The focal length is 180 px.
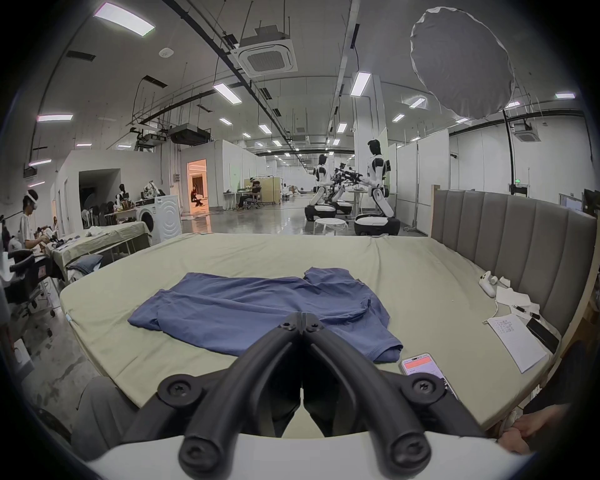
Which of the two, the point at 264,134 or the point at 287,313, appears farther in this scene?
the point at 264,134

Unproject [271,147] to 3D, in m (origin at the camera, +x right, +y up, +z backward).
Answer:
(-1.356, 4.484, -7.788)

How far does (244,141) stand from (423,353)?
943.8cm

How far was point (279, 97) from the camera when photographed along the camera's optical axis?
238.44 inches

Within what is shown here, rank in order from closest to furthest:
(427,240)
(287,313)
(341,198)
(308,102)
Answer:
(287,313)
(427,240)
(341,198)
(308,102)

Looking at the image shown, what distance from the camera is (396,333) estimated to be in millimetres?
324

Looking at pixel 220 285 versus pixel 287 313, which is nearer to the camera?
pixel 287 313

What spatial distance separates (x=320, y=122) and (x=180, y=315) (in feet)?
30.697

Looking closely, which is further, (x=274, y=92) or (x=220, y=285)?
(x=274, y=92)

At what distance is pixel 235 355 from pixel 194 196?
869.3 centimetres

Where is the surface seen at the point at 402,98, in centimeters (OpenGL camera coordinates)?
(433.5, 595.7, -508.1)

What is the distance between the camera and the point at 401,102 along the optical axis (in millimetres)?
5276

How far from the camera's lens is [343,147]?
7708mm

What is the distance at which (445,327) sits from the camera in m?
0.301

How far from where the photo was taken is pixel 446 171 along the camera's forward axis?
1905mm

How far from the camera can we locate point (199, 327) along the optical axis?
0.335 m

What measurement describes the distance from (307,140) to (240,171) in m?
3.577

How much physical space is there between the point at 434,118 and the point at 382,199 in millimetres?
8072

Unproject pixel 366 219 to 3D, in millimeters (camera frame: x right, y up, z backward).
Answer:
(1011, 310, -2572)

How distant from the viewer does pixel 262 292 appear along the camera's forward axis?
50.4cm

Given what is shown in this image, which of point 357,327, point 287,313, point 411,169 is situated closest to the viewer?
point 357,327

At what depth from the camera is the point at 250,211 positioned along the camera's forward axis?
21.859 ft

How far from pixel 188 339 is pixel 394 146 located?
4926mm
